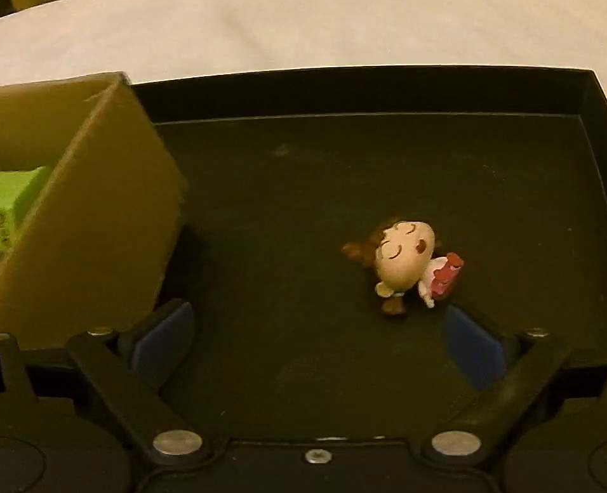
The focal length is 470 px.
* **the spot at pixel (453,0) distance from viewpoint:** 38.6 cm
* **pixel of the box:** (100,204)
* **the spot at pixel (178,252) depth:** 24.3 cm
